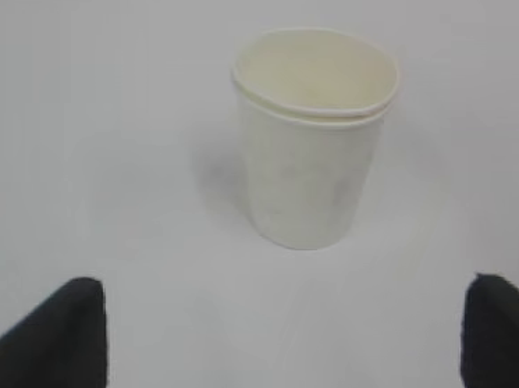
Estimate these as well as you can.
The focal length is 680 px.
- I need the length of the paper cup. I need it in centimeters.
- Approx. 10.4 cm
